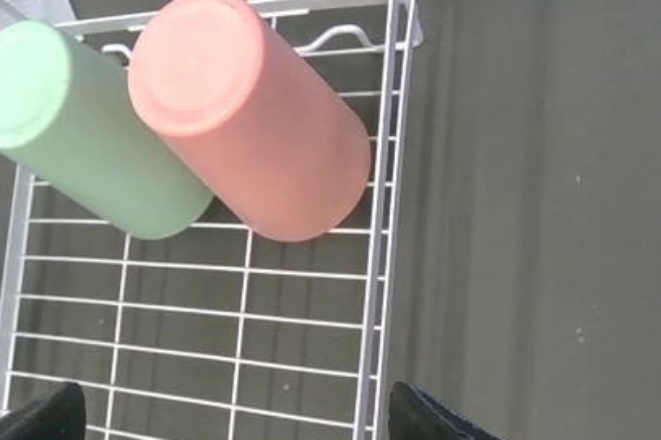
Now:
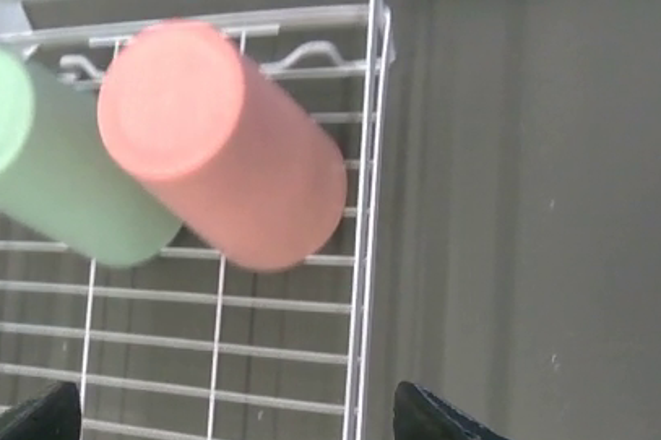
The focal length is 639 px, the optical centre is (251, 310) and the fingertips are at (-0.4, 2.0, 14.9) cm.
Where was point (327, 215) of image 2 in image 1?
[350, 187]
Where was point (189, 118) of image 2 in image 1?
[211, 78]
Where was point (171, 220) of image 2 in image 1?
[200, 189]
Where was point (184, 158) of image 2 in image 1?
[205, 116]
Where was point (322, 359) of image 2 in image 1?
[344, 328]
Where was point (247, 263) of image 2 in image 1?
[274, 235]
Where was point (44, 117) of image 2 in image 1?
[81, 86]
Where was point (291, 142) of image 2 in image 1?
[311, 108]
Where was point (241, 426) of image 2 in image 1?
[266, 392]
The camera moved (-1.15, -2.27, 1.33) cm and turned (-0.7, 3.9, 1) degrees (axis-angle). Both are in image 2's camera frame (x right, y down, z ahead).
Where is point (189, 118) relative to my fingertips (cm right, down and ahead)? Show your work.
Match in image 1: (211, 78)
Lens distortion: small
Without the rotation = (211, 78) rotated by (0.7, -3.9, -1) degrees = (163, 69)
Shift in y = 69 - 118 = -49 px
Pixels from centre = 69 - 310 = -241 px
Depth = (focal length · move down - pixels from centre · move ahead) / shift = (639 · (-2.27) - (-241) · 1.33) / (-49) = (-1450.53 - (-320.53)) / (-49) = -1130 / (-49) = 23.1 cm
Right of the camera = (x - centre x) · depth / focal length = (189 - 251) · 23.1 / 639 = -2.2 cm
Down from the camera = (y - centre y) · depth / focal length = (118 - 310) · 23.1 / 639 = -6.9 cm
From the fingertips = (right, down, depth) - fingertips = (-2.2, -6.9, 23.1) - (-0.4, 2.0, 14.9) = (-1.8, -8.9, 8.2) cm
Between the fingers? no
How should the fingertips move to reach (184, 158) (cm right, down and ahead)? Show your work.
Match in image 1: (205, 116)
Lens distortion: small
Without the rotation = (205, 116) rotated by (0.7, -3.9, -1) degrees = (157, 107)
Shift in y = 107 - 158 = -51 px
Pixels from centre = 107 - 310 = -203 px
Depth = (focal length · move down - pixels from centre · move ahead) / shift = (639 · (-2.27) - (-203) · 1.33) / (-51) = (-1450.53 - (-269.99)) / (-51) = -1180.54 / (-51) = 23.1 cm
Right of the camera = (x - centre x) · depth / focal length = (184 - 251) · 23.1 / 639 = -2.4 cm
Down from the camera = (y - centre y) · depth / focal length = (158 - 310) · 23.1 / 639 = -5.5 cm
From the fingertips = (right, down, depth) - fingertips = (-2.4, -5.5, 23.1) - (-0.4, 2.0, 14.9) = (-2.0, -7.5, 8.2) cm
Between the fingers? no
